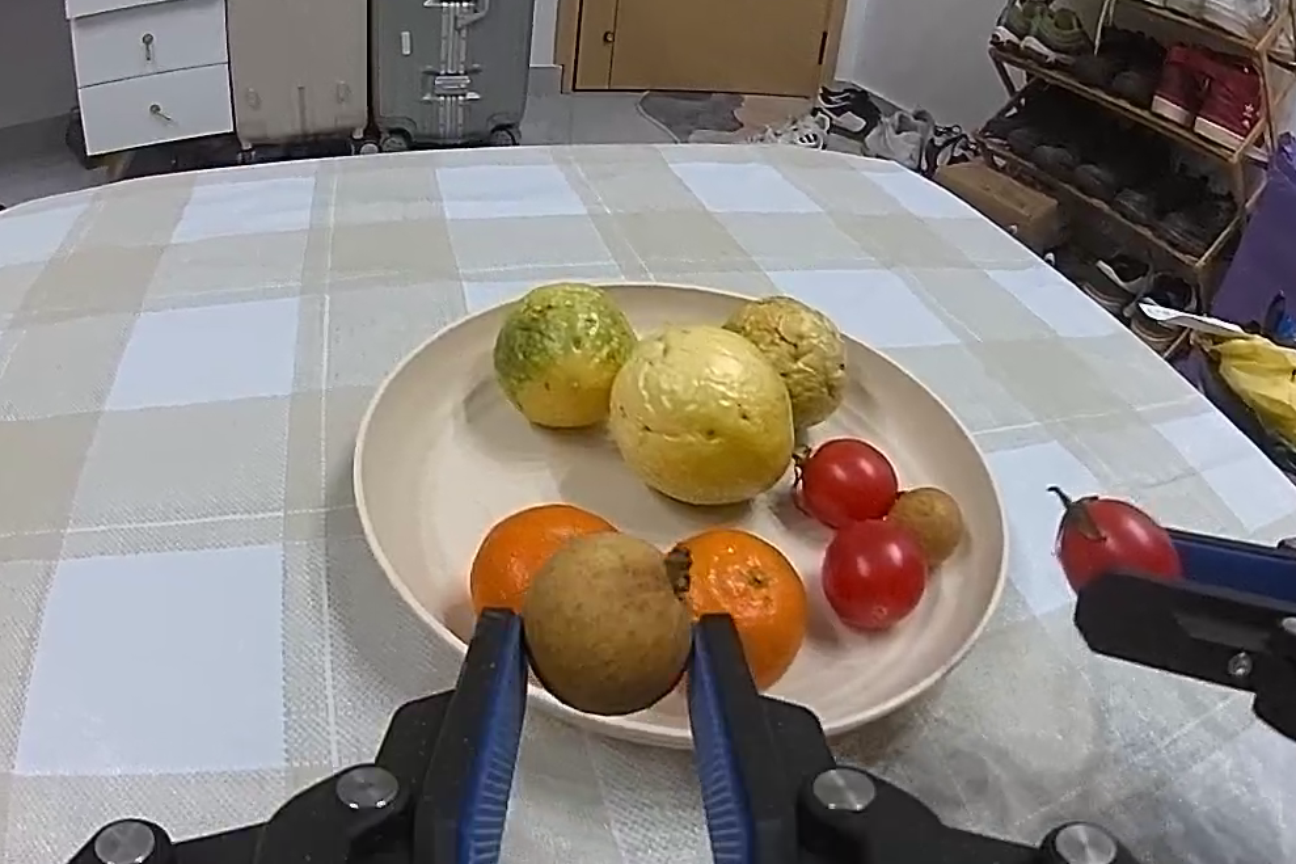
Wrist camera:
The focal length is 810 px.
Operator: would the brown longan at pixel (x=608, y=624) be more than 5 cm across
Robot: nope
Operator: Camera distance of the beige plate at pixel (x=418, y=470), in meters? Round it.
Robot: Maybe 0.29 m.
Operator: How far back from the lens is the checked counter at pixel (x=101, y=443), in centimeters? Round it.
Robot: Maybe 29 cm.
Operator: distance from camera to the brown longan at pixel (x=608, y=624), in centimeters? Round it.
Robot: About 12 cm from the camera.
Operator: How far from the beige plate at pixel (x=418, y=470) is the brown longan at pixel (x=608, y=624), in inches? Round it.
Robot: Somewhere around 7 in.
